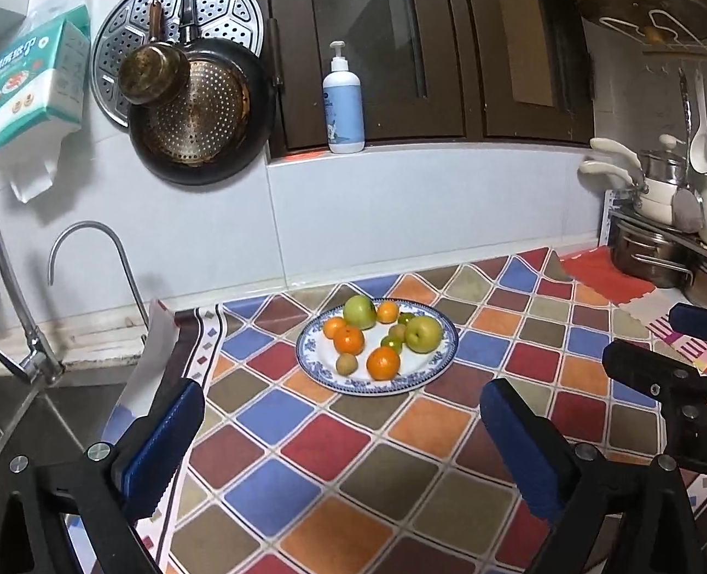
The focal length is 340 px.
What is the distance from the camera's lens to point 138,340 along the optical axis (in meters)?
0.52

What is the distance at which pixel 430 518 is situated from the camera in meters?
0.23

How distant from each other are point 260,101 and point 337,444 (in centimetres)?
44.4

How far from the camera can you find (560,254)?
638 mm

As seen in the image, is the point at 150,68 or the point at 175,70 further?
the point at 175,70

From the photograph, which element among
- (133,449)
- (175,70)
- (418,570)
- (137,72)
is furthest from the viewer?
(175,70)

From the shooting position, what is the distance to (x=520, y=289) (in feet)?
1.86

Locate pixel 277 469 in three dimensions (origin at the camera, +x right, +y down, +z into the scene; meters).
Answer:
(-0.073, 0.179, 0.289)

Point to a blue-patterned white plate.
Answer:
(371, 338)

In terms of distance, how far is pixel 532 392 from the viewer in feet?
1.13

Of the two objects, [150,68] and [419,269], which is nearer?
[150,68]

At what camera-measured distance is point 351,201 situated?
529mm

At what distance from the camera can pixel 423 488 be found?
0.26 metres

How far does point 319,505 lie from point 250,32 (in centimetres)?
60.0

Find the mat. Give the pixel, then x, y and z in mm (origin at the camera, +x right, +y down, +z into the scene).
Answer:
(401, 467), at (46, 169, 283)

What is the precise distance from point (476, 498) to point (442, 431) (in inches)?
3.41

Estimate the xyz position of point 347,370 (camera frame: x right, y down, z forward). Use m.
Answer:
(-0.007, 0.103, 0.404)

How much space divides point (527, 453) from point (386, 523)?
219 millimetres

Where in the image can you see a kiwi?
(346, 364)

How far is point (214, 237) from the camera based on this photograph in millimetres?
506

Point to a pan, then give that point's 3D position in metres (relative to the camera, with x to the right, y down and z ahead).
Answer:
(198,116), at (-0.211, -0.234, 0.385)
